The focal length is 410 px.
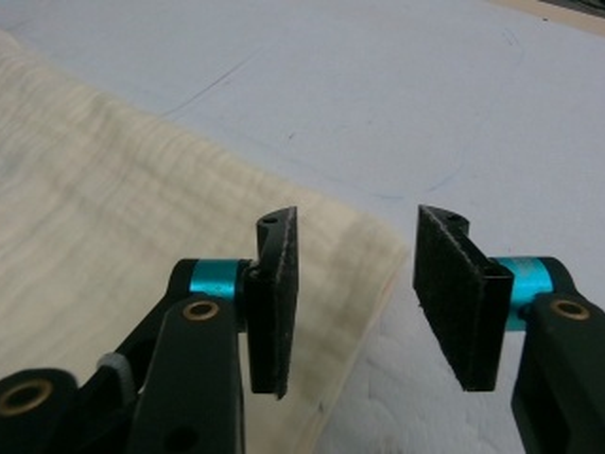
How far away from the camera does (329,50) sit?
244 millimetres

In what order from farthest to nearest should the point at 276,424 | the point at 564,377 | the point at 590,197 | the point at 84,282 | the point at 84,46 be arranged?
the point at 84,46 > the point at 590,197 > the point at 84,282 > the point at 276,424 > the point at 564,377

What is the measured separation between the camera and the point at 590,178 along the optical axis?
0.596 feet

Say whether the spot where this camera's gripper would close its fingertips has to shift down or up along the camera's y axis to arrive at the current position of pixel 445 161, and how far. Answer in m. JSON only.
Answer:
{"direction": "up", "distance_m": 0.037}

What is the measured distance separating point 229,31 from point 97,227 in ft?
0.516

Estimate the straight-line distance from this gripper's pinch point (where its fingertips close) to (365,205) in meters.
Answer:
0.065

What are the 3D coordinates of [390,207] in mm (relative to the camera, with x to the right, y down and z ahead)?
(37, -8, 173)

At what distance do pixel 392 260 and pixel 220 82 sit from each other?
0.140 m

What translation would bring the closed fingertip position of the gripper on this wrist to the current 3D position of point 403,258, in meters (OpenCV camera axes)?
(0.027, 0.006, 0.045)

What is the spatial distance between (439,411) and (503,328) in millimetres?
65

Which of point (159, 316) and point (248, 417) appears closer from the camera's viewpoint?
point (159, 316)

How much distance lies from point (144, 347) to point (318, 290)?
3.43 inches

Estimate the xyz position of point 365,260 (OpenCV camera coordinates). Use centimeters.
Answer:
(2.4, 1.3, 15.7)

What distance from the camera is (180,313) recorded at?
0.069 meters

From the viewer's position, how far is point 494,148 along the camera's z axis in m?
0.194

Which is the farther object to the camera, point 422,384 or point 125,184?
point 125,184

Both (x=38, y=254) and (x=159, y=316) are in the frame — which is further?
(x=38, y=254)

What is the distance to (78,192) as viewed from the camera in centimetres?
18.0

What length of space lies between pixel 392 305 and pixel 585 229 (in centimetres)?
9.0

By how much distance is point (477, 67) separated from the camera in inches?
9.21

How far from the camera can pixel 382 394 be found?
128mm

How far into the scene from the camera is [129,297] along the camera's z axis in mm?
149

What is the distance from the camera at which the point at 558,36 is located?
0.253m

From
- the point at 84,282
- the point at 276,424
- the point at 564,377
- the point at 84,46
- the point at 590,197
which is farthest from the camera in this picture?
the point at 84,46

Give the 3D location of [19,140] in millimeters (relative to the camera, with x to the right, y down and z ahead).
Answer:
(-135, -41, 199)

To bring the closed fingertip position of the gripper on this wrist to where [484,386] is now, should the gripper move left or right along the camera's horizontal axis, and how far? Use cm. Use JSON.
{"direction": "right", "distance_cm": 2.2}

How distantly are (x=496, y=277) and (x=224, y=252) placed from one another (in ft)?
0.360
